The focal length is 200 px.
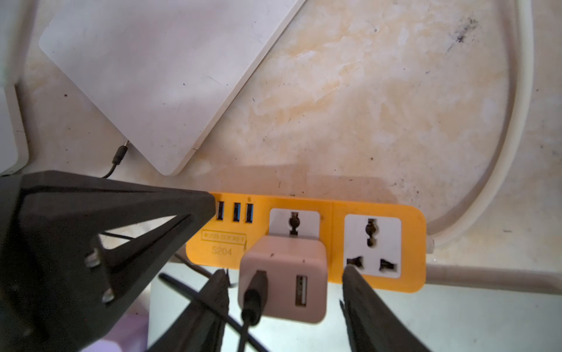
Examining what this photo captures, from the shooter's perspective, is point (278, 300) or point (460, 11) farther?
point (460, 11)

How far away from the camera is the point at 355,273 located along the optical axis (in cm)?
9.1

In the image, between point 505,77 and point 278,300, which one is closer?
point 278,300

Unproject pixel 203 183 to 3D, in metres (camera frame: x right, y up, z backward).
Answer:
(-0.072, -0.009, -0.179)

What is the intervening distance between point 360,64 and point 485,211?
13.9 cm

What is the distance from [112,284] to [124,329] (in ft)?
0.33

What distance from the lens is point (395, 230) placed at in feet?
0.40

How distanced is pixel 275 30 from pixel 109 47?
167 millimetres

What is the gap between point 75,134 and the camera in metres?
0.21

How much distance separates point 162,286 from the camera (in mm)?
163

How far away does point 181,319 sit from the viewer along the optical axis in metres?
0.07

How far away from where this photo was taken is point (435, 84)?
0.15 metres

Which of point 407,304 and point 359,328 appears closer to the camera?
point 359,328

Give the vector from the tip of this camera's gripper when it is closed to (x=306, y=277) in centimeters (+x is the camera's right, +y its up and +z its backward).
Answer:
(1.0, 0.8, 0.9)

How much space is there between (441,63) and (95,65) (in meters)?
0.31

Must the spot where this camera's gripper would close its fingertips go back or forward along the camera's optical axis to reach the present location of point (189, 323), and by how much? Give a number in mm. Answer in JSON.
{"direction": "back", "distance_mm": 27}

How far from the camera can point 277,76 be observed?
6.92 inches

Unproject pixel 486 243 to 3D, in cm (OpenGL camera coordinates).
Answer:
(14.5, -4.7, -14.0)

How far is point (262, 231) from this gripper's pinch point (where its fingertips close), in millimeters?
45

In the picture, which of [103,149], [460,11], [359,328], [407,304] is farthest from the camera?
[103,149]

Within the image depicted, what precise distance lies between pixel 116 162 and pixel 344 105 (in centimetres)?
21.3

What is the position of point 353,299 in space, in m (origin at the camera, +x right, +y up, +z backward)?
(0.031, -0.051, -0.086)

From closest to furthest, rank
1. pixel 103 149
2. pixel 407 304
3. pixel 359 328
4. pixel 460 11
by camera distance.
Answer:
pixel 359 328 → pixel 407 304 → pixel 460 11 → pixel 103 149

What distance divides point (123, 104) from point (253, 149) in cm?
13.1

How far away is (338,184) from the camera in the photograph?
0.523 ft

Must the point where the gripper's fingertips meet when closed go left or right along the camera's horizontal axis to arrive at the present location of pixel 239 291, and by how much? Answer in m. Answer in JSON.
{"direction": "left", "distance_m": 0.020}

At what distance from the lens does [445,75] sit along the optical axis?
154 mm
